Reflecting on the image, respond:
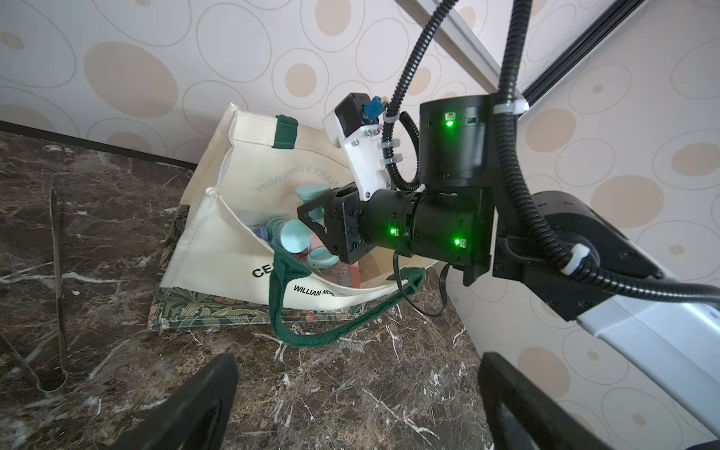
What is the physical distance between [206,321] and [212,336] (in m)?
0.02

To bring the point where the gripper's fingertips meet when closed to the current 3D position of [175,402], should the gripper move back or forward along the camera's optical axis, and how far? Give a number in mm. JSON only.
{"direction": "back", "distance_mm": 26}

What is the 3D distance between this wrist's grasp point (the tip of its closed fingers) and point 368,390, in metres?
0.39

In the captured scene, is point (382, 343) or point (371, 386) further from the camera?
point (382, 343)

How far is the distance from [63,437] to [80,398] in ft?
0.09

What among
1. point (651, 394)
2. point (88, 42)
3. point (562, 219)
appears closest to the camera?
point (562, 219)

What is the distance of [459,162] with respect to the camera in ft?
0.58

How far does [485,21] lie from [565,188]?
1.302ft

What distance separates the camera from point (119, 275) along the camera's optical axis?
0.31 meters

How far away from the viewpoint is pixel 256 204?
0.36m

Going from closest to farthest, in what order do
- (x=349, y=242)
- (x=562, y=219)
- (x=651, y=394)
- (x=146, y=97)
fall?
(x=562, y=219), (x=349, y=242), (x=146, y=97), (x=651, y=394)

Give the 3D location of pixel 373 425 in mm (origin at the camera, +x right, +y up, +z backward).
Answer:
(25, -293, -390)

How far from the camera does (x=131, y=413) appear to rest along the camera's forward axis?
254 millimetres

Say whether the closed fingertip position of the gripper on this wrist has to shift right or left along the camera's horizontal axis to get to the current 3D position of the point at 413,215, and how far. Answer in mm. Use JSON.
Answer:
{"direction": "right", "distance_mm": 49}

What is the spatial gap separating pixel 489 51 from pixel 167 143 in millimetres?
666

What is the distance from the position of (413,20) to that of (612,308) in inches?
19.00

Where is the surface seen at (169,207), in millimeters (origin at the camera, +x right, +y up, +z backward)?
(-295, 23, -397)

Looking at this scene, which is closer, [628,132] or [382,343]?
[382,343]

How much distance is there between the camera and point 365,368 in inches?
17.31

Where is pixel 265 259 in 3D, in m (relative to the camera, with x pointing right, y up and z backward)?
(-0.100, -0.036, -0.275)

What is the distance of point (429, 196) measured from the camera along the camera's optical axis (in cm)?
21.5

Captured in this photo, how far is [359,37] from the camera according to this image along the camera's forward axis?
1.432ft

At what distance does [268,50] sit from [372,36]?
0.588 ft

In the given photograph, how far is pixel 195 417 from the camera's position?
0.235ft

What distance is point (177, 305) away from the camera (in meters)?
0.32

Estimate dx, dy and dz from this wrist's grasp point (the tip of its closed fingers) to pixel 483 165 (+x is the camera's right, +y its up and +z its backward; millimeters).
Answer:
(88, 89, -82)
